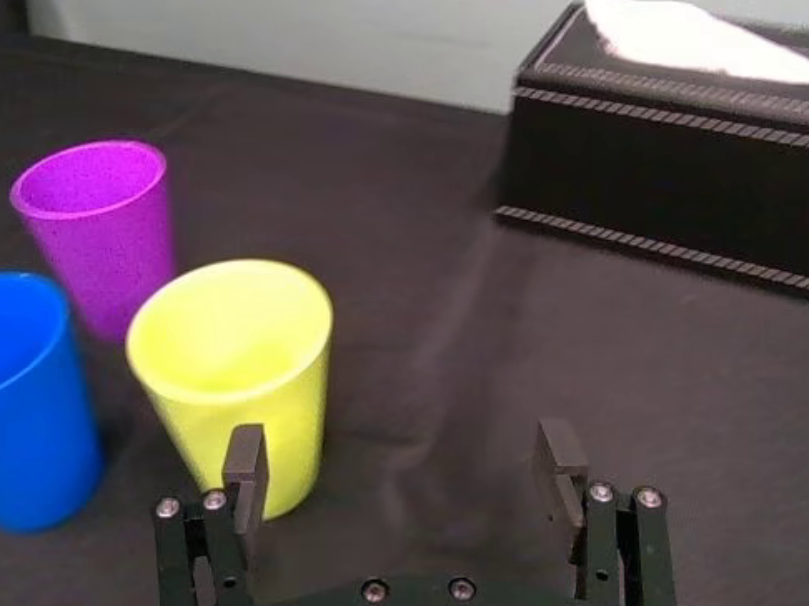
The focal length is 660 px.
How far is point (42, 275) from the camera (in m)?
0.37
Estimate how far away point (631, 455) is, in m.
0.27
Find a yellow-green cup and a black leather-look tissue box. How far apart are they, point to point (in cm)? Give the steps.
Yellow-green cup: pixel (228, 345), depth ≈ 24.8 cm
Black leather-look tissue box: pixel (736, 177), depth ≈ 31.2 cm
Offset across the image ≈ 24.1 cm
Depth offset = 31.2 - 24.8 = 6.4 cm
Straight-line distance = √(offset across the image² + depth offset²) = √(24.1² + 6.4²) = 24.9 cm
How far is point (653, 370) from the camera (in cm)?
30.0
